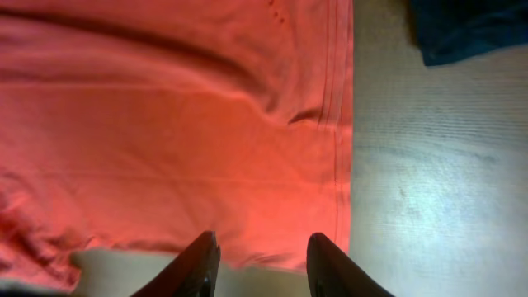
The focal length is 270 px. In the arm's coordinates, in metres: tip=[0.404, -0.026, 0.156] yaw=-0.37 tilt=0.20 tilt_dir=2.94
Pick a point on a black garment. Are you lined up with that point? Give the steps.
Black garment: pixel (466, 27)
Going straight down, the gripper lands at: (298, 109)
Offset right in the picture ≈ 0.096 m
Offset up in the picture ≈ 0.067 m
Picture right, in the arm's axes = (cos(yaw), sin(yaw)) = (cos(-0.37), sin(-0.37)) = (0.932, -0.362)
Picture up, in the arm's axes = (-sin(yaw), cos(yaw)) = (0.362, 0.932)
Move = offset right × picture right + offset up × picture up = 0.096 × (0.932, -0.362) + 0.067 × (0.362, 0.932) = (0.114, 0.028) m
New position = tip + move = (0.404, -0.026) + (0.114, 0.028) = (0.518, 0.002) m
Length of the move = √(0.114² + 0.028²) = 0.117 m
Lined up (within 0.02 m)? 0.117 ≥ 0.02, so no
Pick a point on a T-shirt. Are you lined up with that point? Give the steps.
T-shirt: pixel (176, 99)
Going straight down, the gripper lands at: (298, 109)
Offset right in the picture ≈ -0.114 m
Offset up in the picture ≈ 0.002 m
Picture right, in the arm's axes = (cos(yaw), sin(yaw)) = (cos(-0.37), sin(-0.37)) = (0.932, -0.362)
Picture up, in the arm's axes = (-sin(yaw), cos(yaw)) = (0.362, 0.932)
Move = offset right × picture right + offset up × picture up = -0.114 × (0.932, -0.362) + 0.002 × (0.362, 0.932) = (-0.106, 0.043) m
New position = tip + move = (0.404, -0.026) + (-0.106, 0.043) = (0.298, 0.017) m
Length of the move = √((-0.106)² + 0.043²) = 0.114 m
Lined up (within 0.02 m)? 0.114 ≥ 0.02, so no
